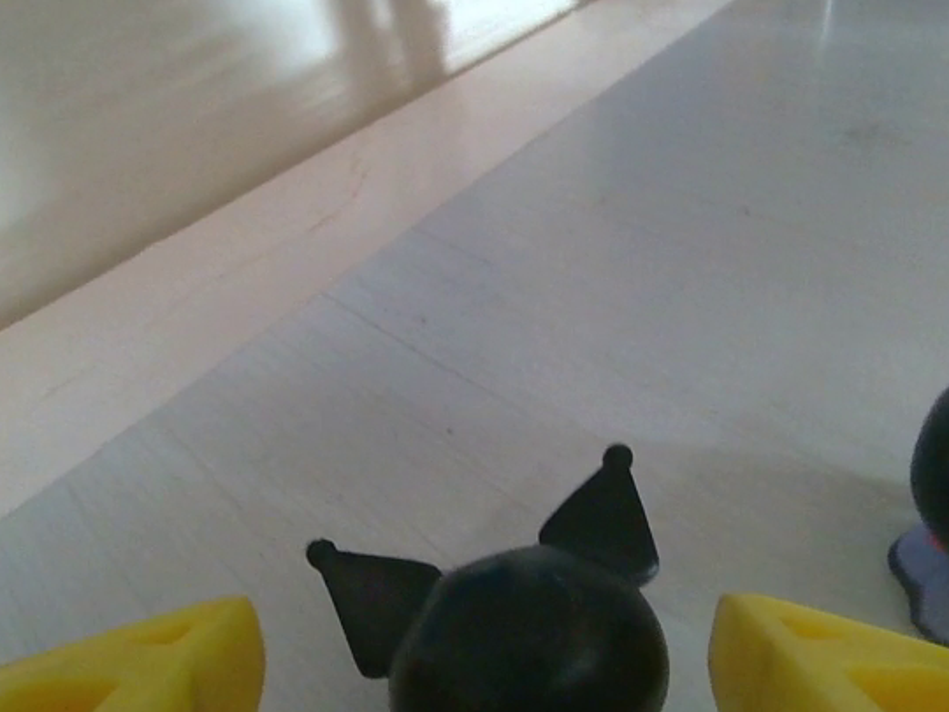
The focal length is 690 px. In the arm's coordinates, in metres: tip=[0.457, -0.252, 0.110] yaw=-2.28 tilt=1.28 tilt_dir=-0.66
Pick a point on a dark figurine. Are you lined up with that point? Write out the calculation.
Dark figurine: pixel (521, 658)
Spot straight below the gripper: (485, 632)
Offset right in the picture ≈ 0.006 m
Offset up in the picture ≈ -0.008 m
Picture right, in the arm's axes = (cos(yaw), sin(yaw)) = (cos(-2.28), sin(-2.28)) = (-0.651, -0.759)
Picture up, in the arm's axes = (-sin(yaw), cos(yaw)) = (0.759, -0.651)
Move = offset right × picture right + offset up × picture up = 0.006 × (-0.651, -0.759) + (-0.008) × (0.759, -0.651) = (-0.010, 0.001) m
New position = tip + move = (0.457, -0.252) + (-0.010, 0.001) = (0.447, -0.251) m
Length of the move = √((-0.010)² + 0.001²) = 0.010 m
Lined up (within 0.02 m)? 0.010 < 0.02, so yes
